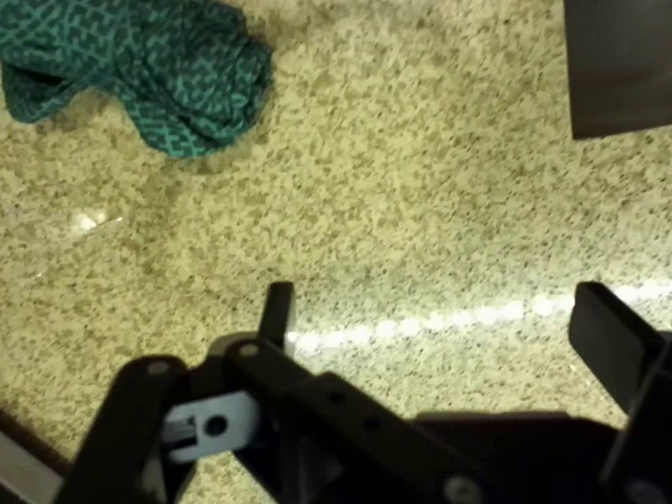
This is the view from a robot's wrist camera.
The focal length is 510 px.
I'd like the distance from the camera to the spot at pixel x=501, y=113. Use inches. 11.3 in
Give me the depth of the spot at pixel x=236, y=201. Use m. 0.308 m
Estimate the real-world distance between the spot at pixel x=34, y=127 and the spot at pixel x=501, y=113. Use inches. 10.5 in
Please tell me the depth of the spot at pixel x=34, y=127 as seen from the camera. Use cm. 30.0 cm
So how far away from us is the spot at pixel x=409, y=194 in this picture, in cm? 30.2 cm
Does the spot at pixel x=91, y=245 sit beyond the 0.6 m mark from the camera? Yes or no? no
